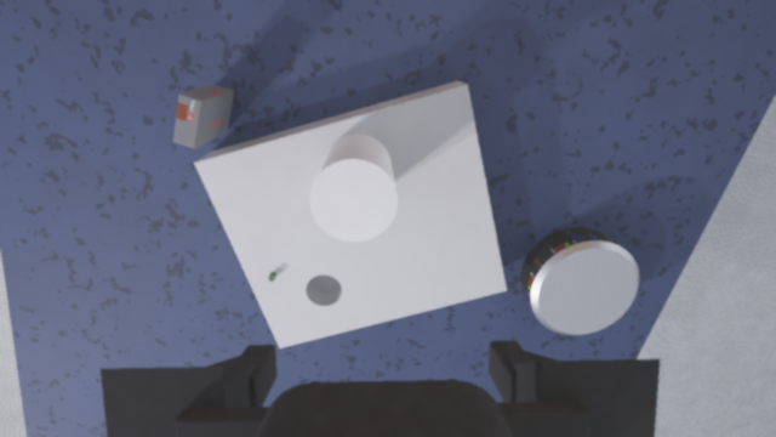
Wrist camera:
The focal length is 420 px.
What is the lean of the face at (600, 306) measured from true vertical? 90°.
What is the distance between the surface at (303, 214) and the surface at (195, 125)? 89 mm.
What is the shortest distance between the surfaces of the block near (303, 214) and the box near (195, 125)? 11 mm.
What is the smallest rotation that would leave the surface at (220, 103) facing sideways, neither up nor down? 0°.
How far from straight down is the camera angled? 22°.
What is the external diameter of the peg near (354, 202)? 46 mm.
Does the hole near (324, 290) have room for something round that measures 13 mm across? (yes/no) Yes.
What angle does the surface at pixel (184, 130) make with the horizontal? 0°.
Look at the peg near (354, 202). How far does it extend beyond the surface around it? 69 mm.
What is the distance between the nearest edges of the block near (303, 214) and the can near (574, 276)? 19 mm.
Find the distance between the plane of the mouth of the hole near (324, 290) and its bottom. 19 mm.
